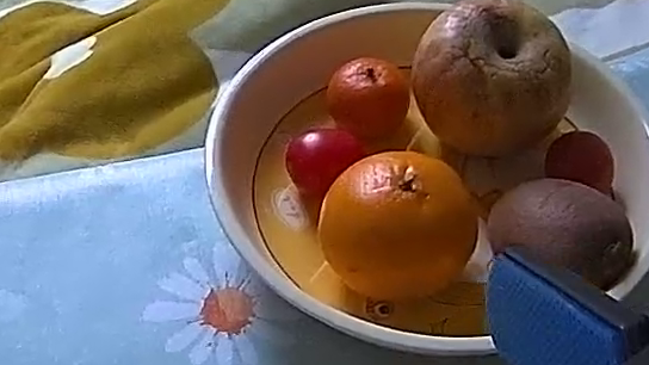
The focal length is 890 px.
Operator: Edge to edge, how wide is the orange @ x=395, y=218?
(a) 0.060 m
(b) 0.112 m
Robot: a
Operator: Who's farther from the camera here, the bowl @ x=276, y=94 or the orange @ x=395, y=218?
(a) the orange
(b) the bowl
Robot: b
